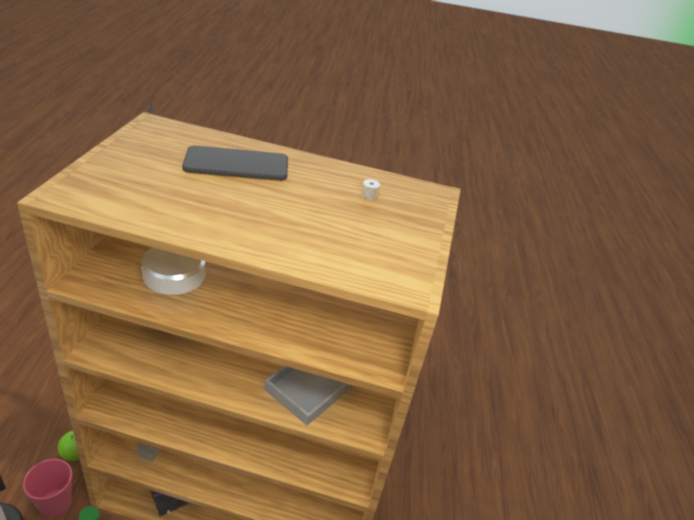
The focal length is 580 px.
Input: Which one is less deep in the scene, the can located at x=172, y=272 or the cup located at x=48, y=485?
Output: The can
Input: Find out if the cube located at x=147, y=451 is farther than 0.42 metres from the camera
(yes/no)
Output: Yes
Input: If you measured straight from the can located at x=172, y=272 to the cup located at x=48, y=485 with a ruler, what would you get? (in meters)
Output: 0.626 metres
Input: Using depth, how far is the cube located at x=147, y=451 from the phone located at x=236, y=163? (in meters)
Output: 0.554 metres
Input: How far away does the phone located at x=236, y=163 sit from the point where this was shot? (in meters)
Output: 0.818 metres
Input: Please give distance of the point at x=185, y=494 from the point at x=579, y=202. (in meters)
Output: 1.926 metres
